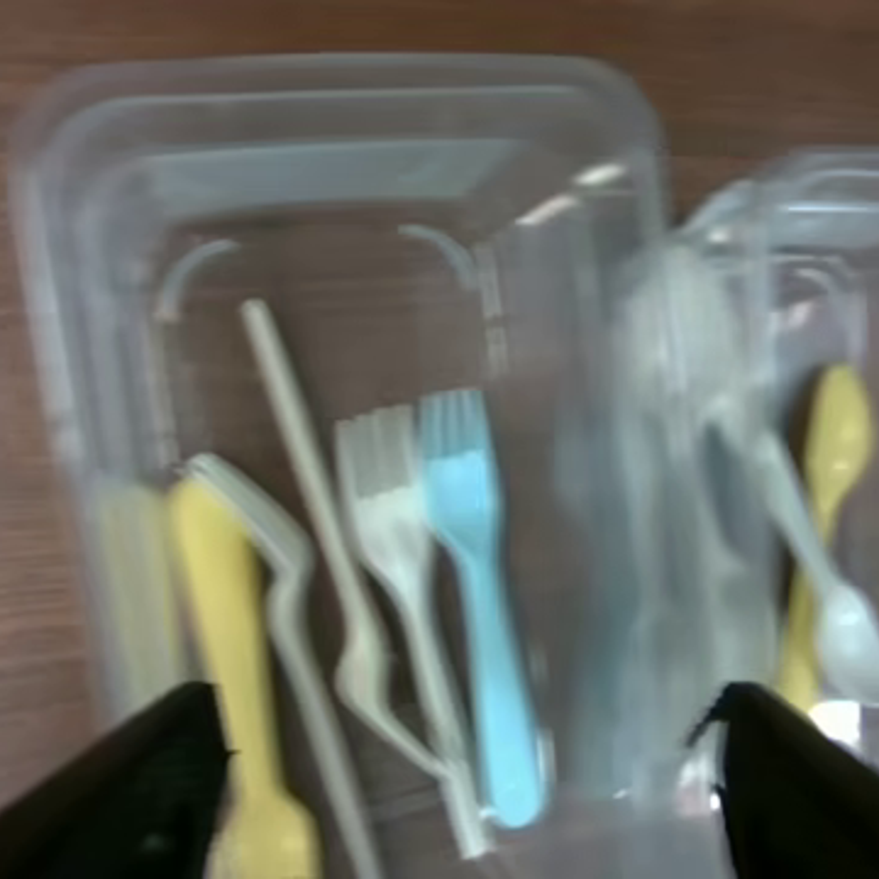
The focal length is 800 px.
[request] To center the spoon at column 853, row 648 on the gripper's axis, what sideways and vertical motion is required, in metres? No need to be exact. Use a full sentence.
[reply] The in-plane displacement from the gripper axis to the spoon at column 853, row 648 amounts to 0.15 metres right and 0.14 metres down.
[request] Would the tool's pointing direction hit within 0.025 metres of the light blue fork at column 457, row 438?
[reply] no
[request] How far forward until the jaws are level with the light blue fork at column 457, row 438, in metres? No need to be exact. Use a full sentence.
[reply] The approach depth from the fingertips to the light blue fork at column 457, row 438 is about 0.17 metres.
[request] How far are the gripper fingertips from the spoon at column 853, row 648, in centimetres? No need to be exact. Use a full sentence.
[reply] The Euclidean distance from the gripper fingertips to the spoon at column 853, row 648 is 27 centimetres.
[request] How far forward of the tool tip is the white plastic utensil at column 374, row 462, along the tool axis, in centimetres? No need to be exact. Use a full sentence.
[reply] The axial distance from the jaws to the white plastic utensil at column 374, row 462 is 16 centimetres.
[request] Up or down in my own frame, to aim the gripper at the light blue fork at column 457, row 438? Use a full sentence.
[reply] In gripper coordinates, the vertical direction toward the light blue fork at column 457, row 438 is down.
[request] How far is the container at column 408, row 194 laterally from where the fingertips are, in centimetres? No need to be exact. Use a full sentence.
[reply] To line the gripper up with the container at column 408, row 194, it needs to move 2 centimetres left.
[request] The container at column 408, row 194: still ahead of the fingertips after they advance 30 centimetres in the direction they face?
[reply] no
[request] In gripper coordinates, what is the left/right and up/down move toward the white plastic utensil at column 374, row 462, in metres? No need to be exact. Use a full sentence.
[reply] To center the white plastic utensil at column 374, row 462 on the tool axis, the gripper moves 0.03 metres left and 0.05 metres down.
